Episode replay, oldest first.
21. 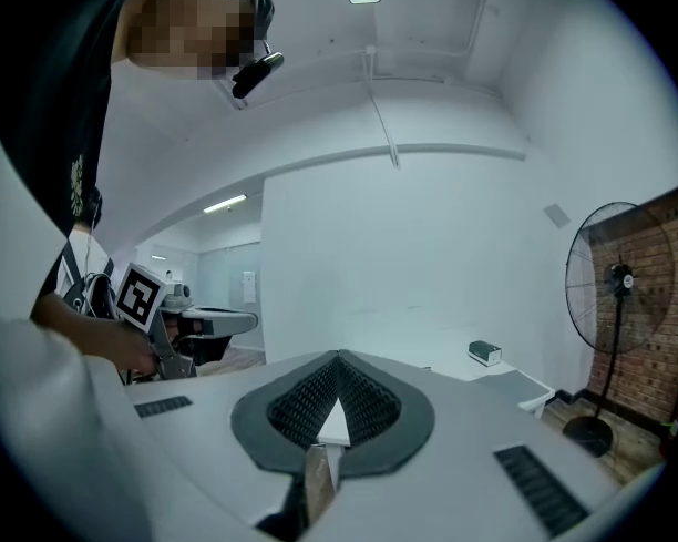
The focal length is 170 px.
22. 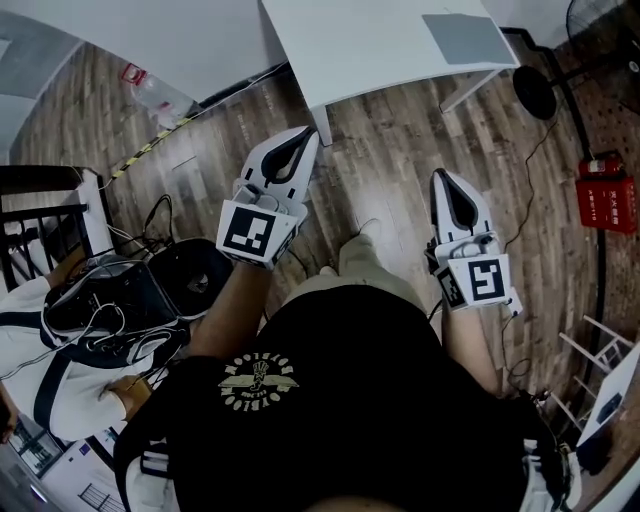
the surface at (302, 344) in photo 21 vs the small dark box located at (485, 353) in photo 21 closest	the small dark box located at (485, 353) in photo 21
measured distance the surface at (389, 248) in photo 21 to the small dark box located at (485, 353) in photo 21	77.1 cm
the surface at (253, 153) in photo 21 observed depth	127.9 cm
